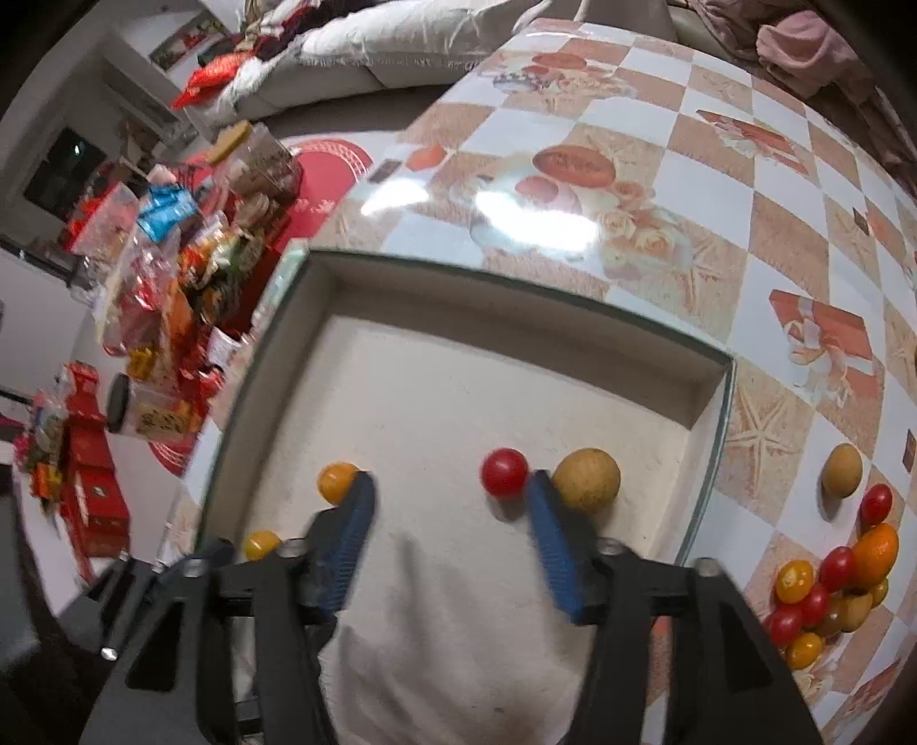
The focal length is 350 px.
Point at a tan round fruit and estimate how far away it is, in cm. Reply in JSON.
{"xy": [586, 478], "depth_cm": 11.4}
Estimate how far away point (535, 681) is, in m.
0.116
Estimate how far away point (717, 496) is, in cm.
11.7
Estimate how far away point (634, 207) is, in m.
0.158
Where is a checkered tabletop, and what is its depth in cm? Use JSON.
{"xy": [717, 188], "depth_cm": 14.3}
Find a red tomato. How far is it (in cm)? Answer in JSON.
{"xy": [502, 470], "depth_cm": 12.7}
